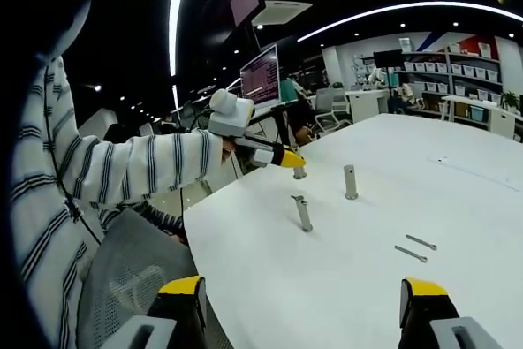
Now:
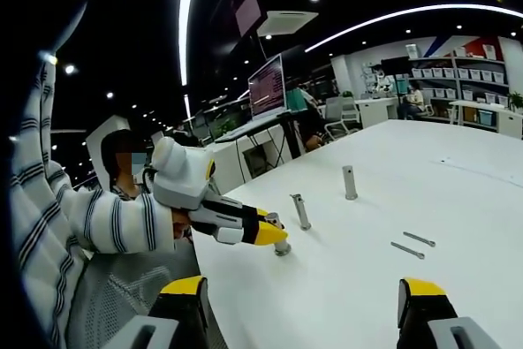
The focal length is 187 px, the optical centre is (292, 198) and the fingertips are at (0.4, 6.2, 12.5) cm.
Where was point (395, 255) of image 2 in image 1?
[398, 259]
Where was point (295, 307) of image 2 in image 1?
[296, 307]
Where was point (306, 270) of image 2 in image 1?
[308, 272]
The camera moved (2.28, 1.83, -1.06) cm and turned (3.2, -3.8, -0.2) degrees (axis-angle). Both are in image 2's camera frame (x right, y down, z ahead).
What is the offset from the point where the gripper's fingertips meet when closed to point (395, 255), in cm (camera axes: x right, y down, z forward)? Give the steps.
In image 1: (398, 259)
Lens distortion: too large to triangulate
Depth by eye ≈ 20.8 cm
Right of the camera ≈ 13.3 cm
Down from the camera ≈ 7.4 cm
Offset = (right, down, depth) − fingertips = (13.3, 7.4, 20.8) − (0.4, 6.2, 12.5) = (12.9, 1.2, 8.3) cm
Would closing now pinch that exact spot? no
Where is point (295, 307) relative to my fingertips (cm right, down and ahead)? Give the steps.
In image 1: (296, 307)
Lens distortion: too large to triangulate
Depth by eye ≈ 19.0 cm
Right of the camera ≈ 0.3 cm
Down from the camera ≈ 12.5 cm
Offset = (right, down, depth) − fingertips = (0.3, 12.5, 19.0) − (0.4, 6.2, 12.5) = (-0.1, 6.3, 6.5) cm
Would closing now pinch that exact spot? no
